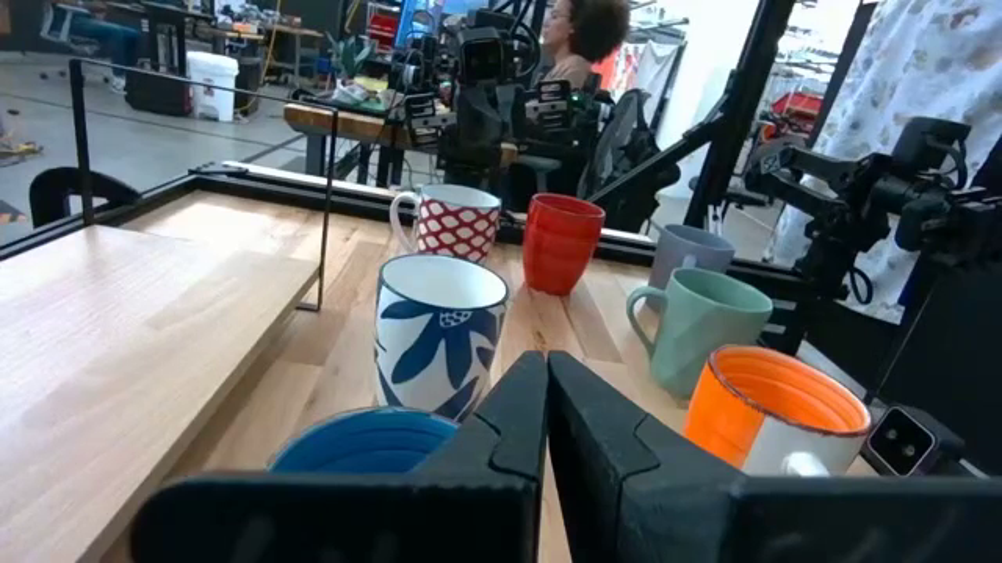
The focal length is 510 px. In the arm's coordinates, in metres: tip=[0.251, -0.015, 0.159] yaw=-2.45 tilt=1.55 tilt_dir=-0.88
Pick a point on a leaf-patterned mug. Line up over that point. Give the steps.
Leaf-patterned mug: at (461, 322)
Going straight down, the gripper lands: below the image
Error right in the image ≈ -0.023 m
Error up in the image ≈ 0.175 m
Image right, in the arm's axes = (cos(yaw), sin(yaw)) = (cos(-2.45), sin(-2.45)) = (-0.770, -0.638)
Image up, in the arm's axes = (-sin(yaw), cos(yaw)) = (0.638, -0.770)
Move = error right · image right + error up · image up = -0.023 · (-0.770, -0.638) + 0.175 · (0.638, -0.770) = (0.129, -0.120) m
Goal = tip + move = (0.251, -0.015) + (0.129, -0.120) = (0.380, -0.135) m
Distance to move = √(0.129² + (-0.120)²) = 0.176 m
Lined up to begin with (within 0.02 m)? 0.176 ≥ 0.02, so no
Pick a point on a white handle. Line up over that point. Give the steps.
White handle: at (802, 463)
Going straight down, the gripper lands: below the image
Error right in the image ≈ 0.158 m
Error up in the image ≈ 0.109 m
Image right, in the arm's axes = (cos(yaw), sin(yaw)) = (cos(-2.45), sin(-2.45)) = (-0.770, -0.638)
Image up, in the arm's axes = (-sin(yaw), cos(yaw)) = (0.638, -0.770)
Move = error right · image right + error up · image up = 0.158 · (-0.770, -0.638) + 0.109 · (0.638, -0.770) = (-0.052, -0.185) m
Goal = tip + move = (0.251, -0.015) + (-0.052, -0.185) = (0.199, -0.200) m
Distance to move = √((-0.052)² + (-0.185)²) = 0.192 m
Lined up to begin with (within 0.02 m)? 0.192 ≥ 0.02, so no
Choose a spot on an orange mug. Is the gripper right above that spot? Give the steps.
Orange mug: at (777, 419)
Going straight down, the gripper lands: below the image
Error right in the image ≈ 0.144 m
Error up in the image ≈ 0.119 m
Image right, in the arm's axes = (cos(yaw), sin(yaw)) = (cos(-2.45), sin(-2.45)) = (-0.770, -0.638)
Image up, in the arm's axes = (-sin(yaw), cos(yaw)) = (0.638, -0.770)
Move = error right · image right + error up · image up = 0.144 · (-0.770, -0.638) + 0.119 · (0.638, -0.770) = (-0.035, -0.184) m
Goal = tip + move = (0.251, -0.015) + (-0.035, -0.184) = (0.216, -0.199) m
Distance to move = √((-0.035)² + (-0.184)²) = 0.187 m
Lined up (within 0.02 m)? 0.187 ≥ 0.02, so no
